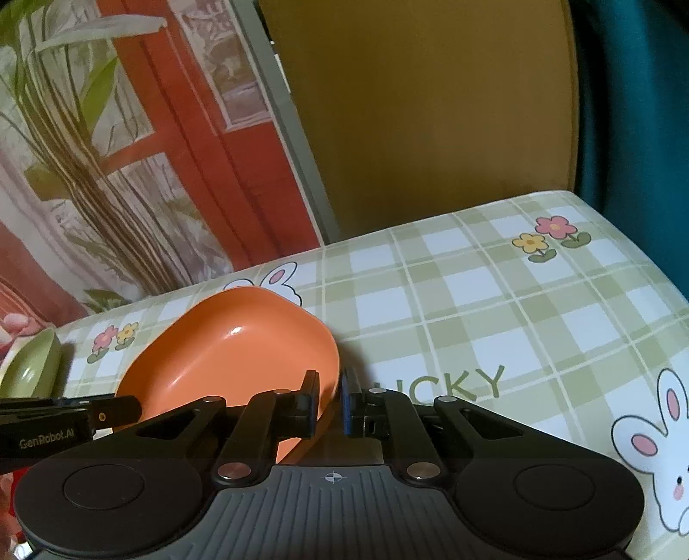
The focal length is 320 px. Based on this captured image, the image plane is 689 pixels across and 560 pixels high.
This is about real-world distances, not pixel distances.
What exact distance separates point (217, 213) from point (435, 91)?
245 mm

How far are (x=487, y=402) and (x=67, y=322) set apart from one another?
602mm

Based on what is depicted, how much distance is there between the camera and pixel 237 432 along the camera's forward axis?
7.0 cm

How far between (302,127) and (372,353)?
0.696ft

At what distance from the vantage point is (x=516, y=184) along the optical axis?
298 millimetres

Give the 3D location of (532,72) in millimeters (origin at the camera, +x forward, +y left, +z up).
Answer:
(209, -200, 224)

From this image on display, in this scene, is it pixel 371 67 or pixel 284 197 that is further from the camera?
pixel 284 197

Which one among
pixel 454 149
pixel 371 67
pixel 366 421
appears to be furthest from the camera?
pixel 454 149

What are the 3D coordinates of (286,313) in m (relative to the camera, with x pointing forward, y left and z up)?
(0.186, 0.025, -0.008)

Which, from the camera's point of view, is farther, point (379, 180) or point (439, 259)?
point (379, 180)

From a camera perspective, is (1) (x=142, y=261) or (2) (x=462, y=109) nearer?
(2) (x=462, y=109)

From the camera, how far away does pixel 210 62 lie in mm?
203

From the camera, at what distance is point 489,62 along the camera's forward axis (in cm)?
21.1

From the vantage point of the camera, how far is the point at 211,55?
19.9 centimetres

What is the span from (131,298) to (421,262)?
38.5 centimetres

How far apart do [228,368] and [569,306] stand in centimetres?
22.9

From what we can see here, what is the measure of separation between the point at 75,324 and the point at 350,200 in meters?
0.414

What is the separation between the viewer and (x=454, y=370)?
6.67 inches

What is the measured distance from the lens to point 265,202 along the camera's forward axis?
30.2 centimetres

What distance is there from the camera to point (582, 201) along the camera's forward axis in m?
0.258

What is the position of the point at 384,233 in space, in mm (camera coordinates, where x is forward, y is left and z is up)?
(298, -52, 63)

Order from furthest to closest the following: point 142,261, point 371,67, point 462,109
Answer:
1. point 142,261
2. point 462,109
3. point 371,67

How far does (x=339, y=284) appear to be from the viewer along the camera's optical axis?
0.839ft
